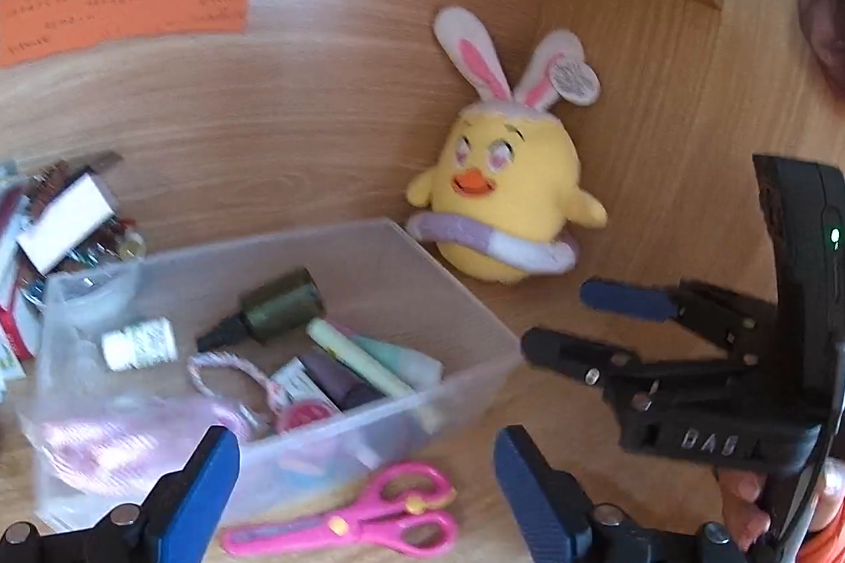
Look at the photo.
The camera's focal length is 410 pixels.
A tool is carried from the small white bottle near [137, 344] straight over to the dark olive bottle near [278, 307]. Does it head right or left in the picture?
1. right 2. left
1
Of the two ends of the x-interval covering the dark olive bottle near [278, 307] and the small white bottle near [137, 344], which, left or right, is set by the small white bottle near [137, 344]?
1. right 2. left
2
